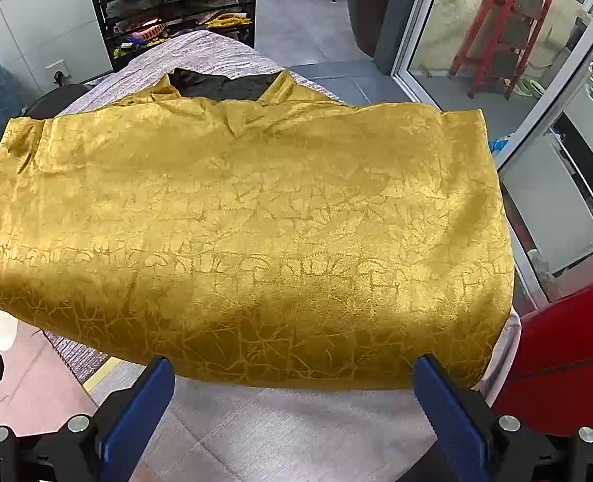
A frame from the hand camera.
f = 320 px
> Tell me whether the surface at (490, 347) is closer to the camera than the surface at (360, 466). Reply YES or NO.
YES.
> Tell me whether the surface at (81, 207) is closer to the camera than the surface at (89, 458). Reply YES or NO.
NO.
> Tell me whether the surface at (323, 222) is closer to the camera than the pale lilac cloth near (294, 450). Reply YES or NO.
YES.
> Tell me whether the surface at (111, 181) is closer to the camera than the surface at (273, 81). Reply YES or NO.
YES.
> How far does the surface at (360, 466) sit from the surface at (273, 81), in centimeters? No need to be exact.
About 41 centimetres.
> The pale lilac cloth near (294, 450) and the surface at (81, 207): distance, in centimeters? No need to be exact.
About 28 centimetres.
